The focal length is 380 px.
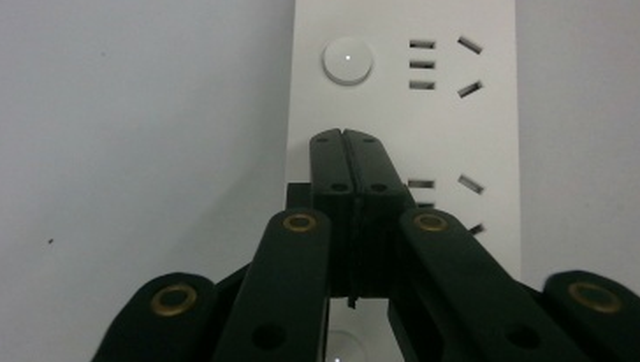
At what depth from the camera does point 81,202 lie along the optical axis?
0.137 metres

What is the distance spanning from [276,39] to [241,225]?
7.3 centimetres

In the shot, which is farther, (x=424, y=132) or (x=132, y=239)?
(x=132, y=239)

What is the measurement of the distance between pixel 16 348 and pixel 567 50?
0.754ft

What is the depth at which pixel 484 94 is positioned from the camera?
115mm

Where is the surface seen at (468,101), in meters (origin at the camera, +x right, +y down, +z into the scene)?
(0.044, -0.024, 0.114)

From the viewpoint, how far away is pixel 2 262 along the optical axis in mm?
133

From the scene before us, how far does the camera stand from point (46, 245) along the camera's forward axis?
134mm

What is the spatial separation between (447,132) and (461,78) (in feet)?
0.058

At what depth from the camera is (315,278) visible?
0.200ft

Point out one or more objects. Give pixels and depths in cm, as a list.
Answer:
- round white button [347,60]: 11.4 cm

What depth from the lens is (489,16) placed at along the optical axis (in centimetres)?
11.8

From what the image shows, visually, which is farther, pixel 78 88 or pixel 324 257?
pixel 78 88

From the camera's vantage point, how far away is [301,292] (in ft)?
0.190

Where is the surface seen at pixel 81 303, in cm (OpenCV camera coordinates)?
(-8.4, 4.3, 13.2)

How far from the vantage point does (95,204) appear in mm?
137

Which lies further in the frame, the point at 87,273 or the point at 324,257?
the point at 87,273

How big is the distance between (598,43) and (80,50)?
203 millimetres
